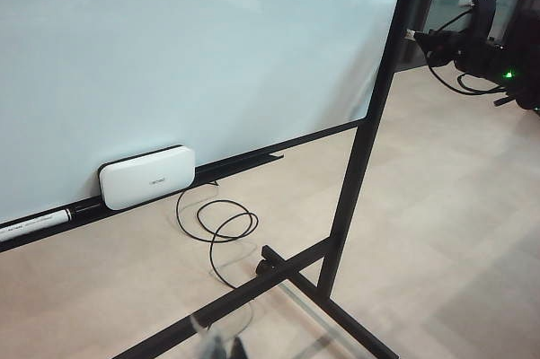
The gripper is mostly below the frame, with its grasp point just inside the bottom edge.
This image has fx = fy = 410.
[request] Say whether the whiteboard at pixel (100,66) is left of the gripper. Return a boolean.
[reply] true
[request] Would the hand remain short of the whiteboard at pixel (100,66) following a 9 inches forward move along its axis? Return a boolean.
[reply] true
